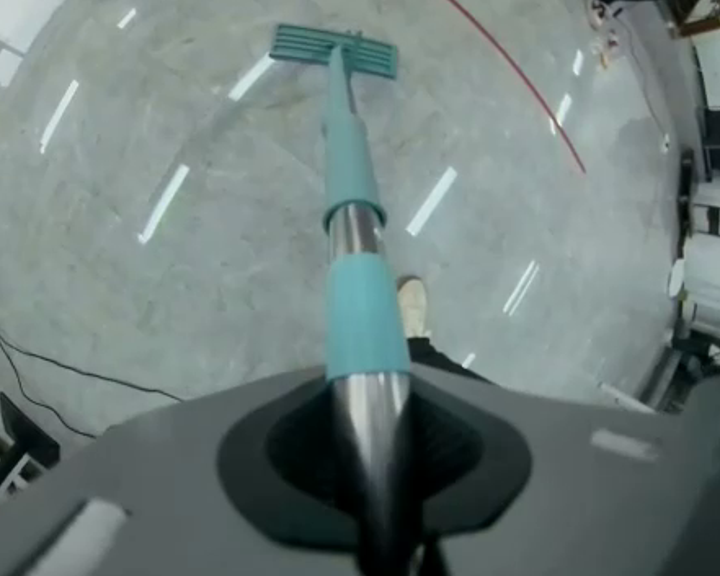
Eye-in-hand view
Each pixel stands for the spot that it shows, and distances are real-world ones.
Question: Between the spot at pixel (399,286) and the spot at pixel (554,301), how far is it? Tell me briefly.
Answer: Somewhere around 79.1 cm.

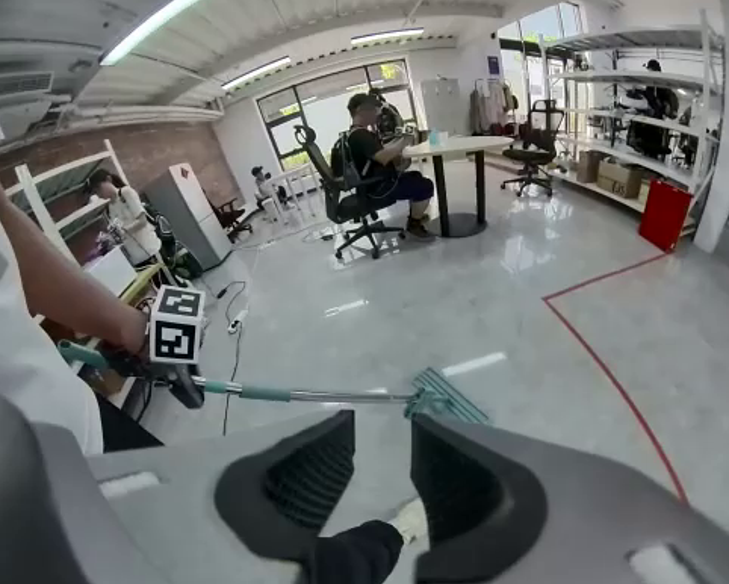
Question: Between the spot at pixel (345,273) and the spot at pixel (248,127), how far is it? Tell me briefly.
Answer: Somewhere around 472.5 cm.

